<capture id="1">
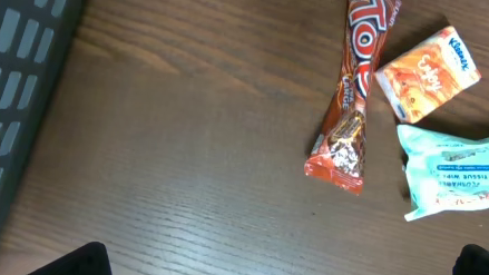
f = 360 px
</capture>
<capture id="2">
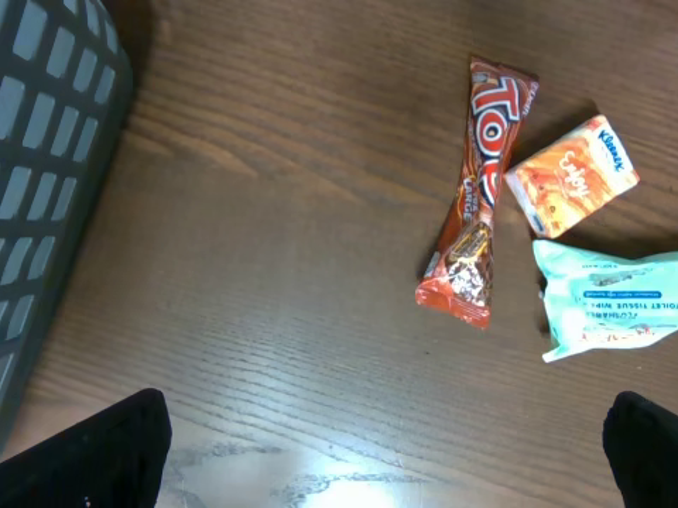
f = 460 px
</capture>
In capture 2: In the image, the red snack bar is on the right.
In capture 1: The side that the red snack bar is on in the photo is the right.
